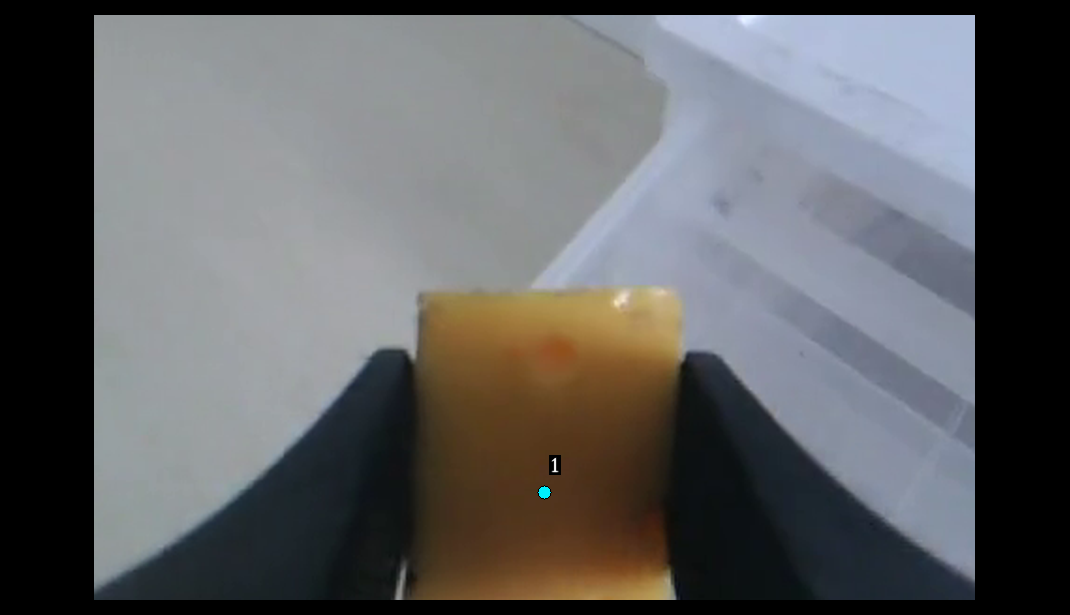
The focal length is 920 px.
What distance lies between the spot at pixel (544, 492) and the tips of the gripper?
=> My estimate: 1.2 cm.
